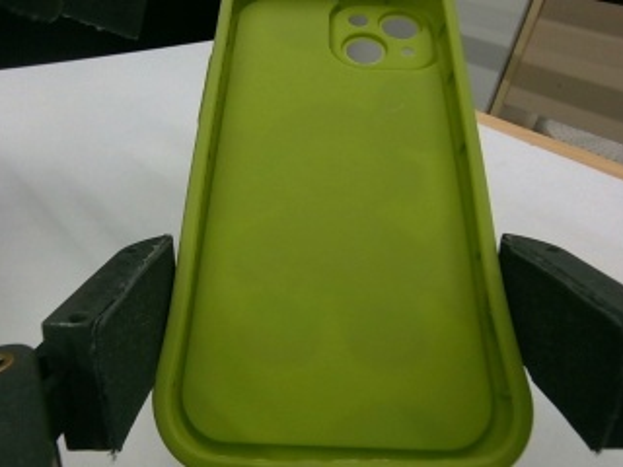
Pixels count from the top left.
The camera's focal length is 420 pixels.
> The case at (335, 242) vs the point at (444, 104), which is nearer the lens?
the case at (335, 242)
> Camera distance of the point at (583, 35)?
119.9 centimetres
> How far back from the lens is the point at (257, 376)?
8.8 centimetres
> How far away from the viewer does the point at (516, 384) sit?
8.3 centimetres
